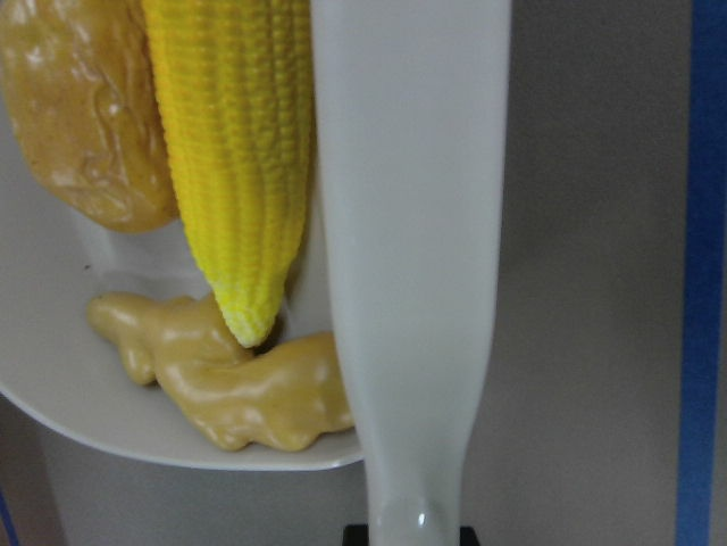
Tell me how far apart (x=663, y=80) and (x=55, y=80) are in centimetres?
18.1

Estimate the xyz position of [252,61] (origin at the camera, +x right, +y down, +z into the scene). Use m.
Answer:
(-0.031, -0.058, 0.145)

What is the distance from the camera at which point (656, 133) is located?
15.2cm

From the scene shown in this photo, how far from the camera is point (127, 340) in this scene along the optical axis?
0.216 metres

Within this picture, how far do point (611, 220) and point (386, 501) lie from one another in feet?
0.357

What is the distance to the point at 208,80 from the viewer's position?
146 mm

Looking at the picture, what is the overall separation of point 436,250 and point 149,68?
120 mm

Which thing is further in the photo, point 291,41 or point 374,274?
point 291,41

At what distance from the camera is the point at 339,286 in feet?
0.350

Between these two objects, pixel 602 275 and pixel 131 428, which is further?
pixel 131 428

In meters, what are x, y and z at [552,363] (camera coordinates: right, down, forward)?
(0.065, 0.032, 0.183)

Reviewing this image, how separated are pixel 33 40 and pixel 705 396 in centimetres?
23.7

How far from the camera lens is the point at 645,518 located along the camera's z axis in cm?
18.5

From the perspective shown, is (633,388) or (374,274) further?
(633,388)

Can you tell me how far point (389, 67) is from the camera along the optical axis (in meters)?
0.093

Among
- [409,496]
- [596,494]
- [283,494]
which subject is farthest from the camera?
[283,494]

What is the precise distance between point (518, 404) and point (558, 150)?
0.298ft

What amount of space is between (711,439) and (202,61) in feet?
0.638

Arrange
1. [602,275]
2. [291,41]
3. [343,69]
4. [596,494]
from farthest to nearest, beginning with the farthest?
[596,494], [602,275], [291,41], [343,69]

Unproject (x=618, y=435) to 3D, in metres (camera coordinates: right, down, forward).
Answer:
(0.087, 0.056, 0.181)

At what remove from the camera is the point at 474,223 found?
3.96 inches

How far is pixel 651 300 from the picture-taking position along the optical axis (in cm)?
16.5

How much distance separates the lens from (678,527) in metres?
0.181
